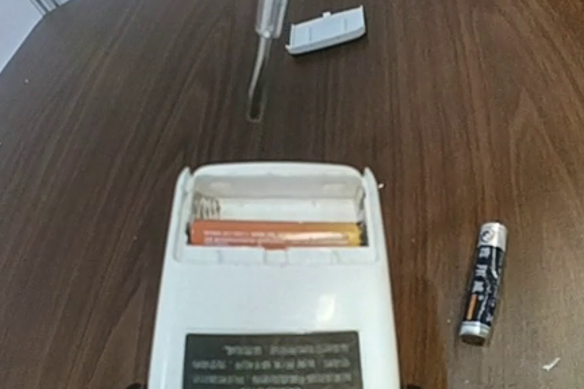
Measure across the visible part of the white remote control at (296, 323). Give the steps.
Physical size: about 5.2 cm
Opposite edges: (154, 323), (394, 323)
Apparent size = 394 - 154 = 240 px
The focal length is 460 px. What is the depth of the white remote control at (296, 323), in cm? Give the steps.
Distance = focal length * physical size / apparent size = 460 * 5.2 / 240 = 10.0 cm
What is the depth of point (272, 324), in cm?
9.3
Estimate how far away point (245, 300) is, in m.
0.10
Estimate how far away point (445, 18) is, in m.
0.24
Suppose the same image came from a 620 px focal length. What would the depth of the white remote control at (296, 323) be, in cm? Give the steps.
Distance = focal length * physical size / apparent size = 620 * 5.2 / 240 = 13.4 cm
